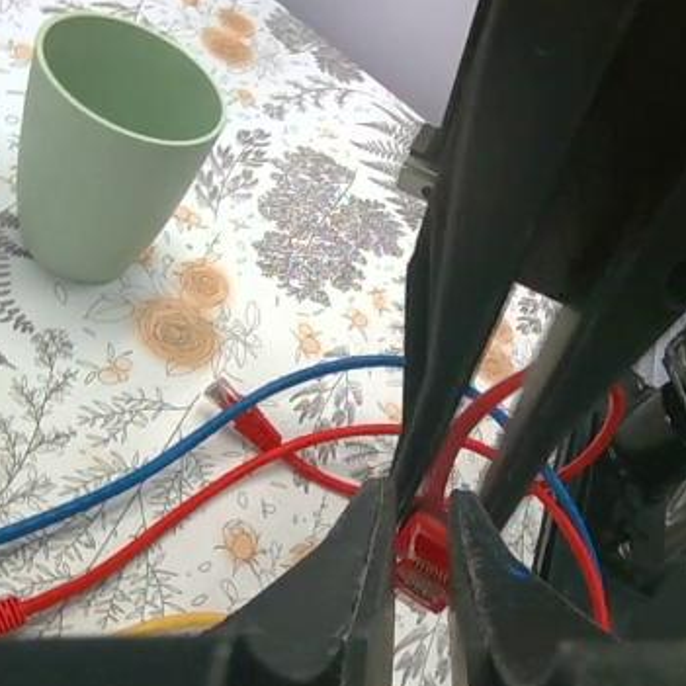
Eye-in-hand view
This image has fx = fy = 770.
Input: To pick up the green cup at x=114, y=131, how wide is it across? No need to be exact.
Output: Approximately 7 centimeters.
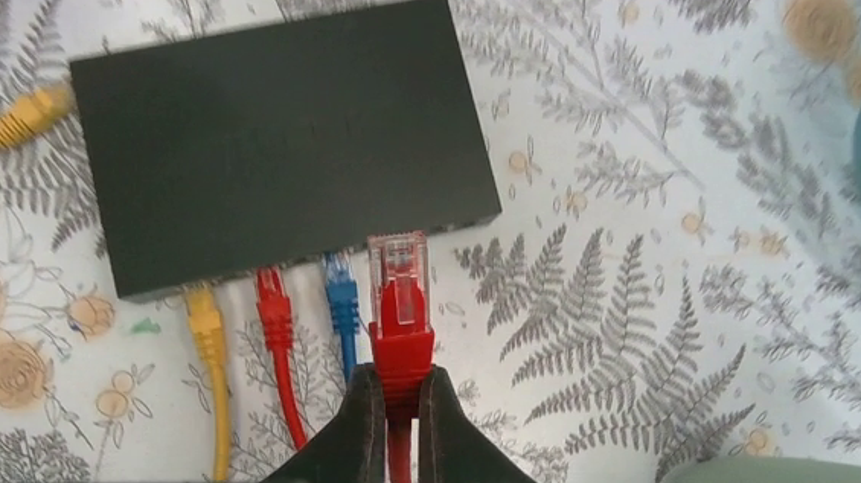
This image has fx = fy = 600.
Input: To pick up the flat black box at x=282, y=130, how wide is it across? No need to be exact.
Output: Approximately 10 centimeters.
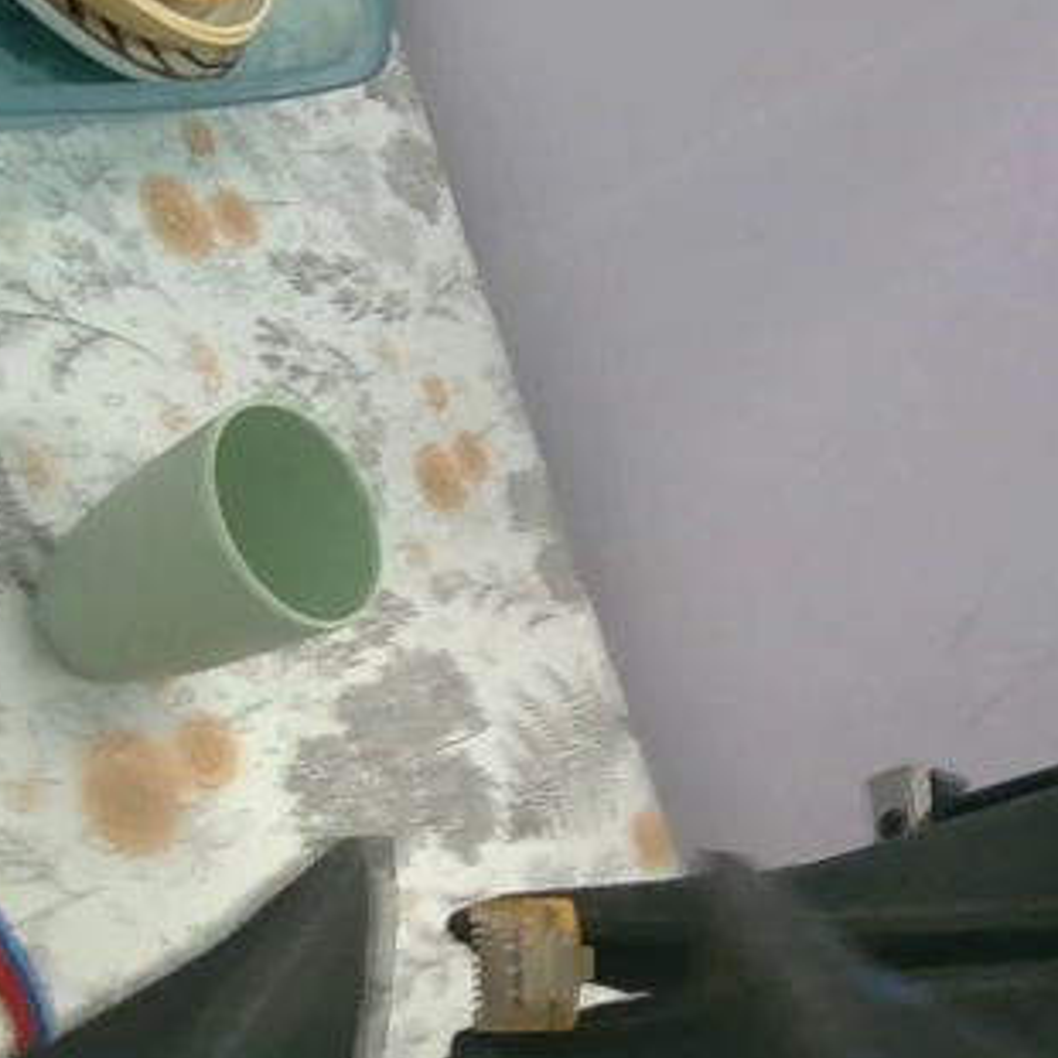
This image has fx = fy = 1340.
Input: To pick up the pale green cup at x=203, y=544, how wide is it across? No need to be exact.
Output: Approximately 7 centimeters.
